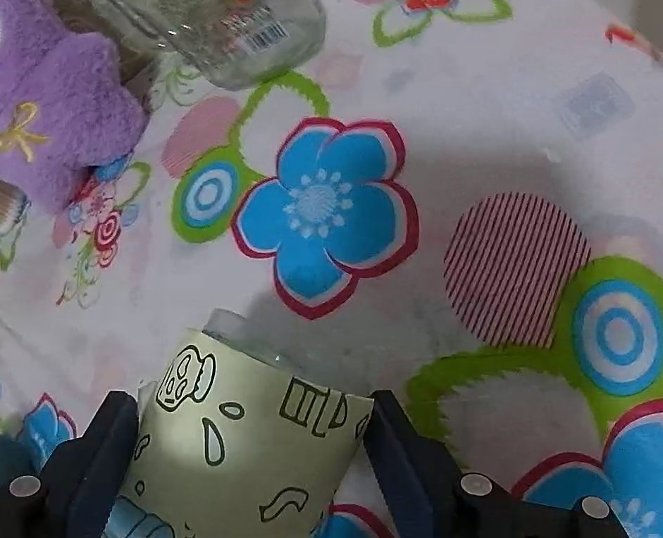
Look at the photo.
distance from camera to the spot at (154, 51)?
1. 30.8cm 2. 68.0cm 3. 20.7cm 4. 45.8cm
1
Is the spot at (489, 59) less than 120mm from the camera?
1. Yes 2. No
2
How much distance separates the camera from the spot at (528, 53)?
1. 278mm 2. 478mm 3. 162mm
3
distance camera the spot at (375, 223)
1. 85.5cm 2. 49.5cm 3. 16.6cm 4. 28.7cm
3
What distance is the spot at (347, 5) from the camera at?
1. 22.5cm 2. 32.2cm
1
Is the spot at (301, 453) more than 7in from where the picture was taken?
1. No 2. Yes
1
